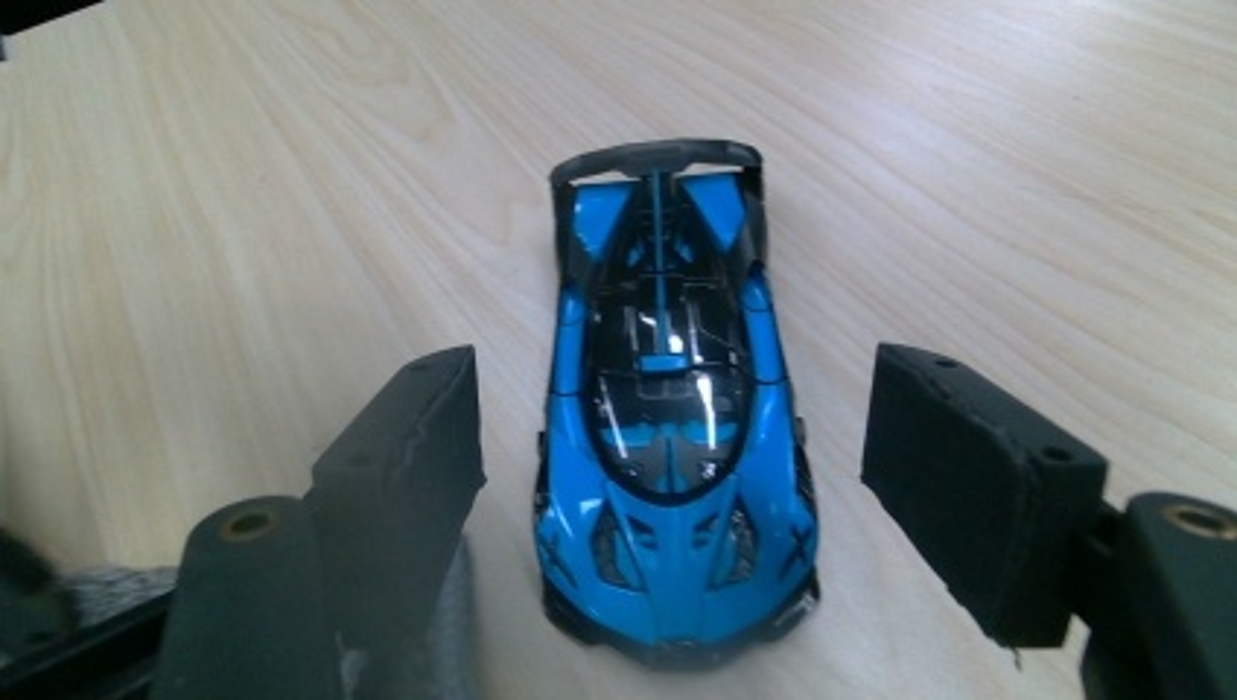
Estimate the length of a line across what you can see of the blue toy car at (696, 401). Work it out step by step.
Real span ≈ 6.3 cm
Edge pixels: (548, 407), (793, 398)
Apparent span = √((793 - 548)² + (407 - 398)²) = 245 px
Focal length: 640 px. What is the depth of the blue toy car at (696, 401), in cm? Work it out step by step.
Depth = focal length × real span / apparent span = 640 × 6.3 / 245 = 16.5 cm
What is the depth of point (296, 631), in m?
0.052
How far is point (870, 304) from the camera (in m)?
0.203
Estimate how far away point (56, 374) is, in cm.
22.6
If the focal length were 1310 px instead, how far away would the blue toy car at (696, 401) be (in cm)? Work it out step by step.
Depth = focal length × real span / apparent span = 1310 × 6.3 / 245 = 33.7 cm
